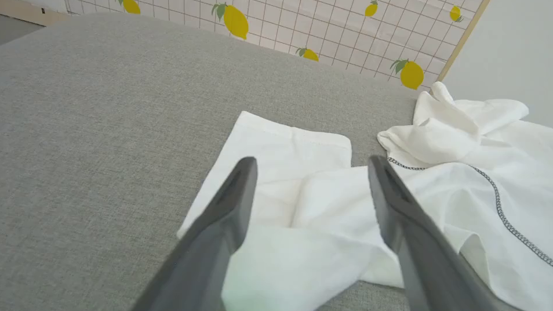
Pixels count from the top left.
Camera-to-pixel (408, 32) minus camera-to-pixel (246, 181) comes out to 71.1 centimetres.
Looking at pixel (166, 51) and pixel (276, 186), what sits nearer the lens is pixel (276, 186).
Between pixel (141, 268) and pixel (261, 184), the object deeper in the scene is pixel (261, 184).
